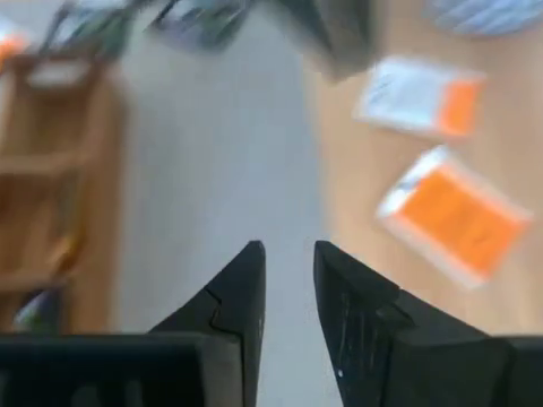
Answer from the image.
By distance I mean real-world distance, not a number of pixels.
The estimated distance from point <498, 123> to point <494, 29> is 3.3 in.
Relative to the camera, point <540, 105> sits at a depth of 12.2 in.
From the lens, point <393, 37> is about 13.2 in away.
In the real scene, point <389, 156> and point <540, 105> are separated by 5.4 in, point to point.
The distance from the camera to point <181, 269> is 10.1 in.
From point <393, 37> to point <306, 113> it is 4.5 in.
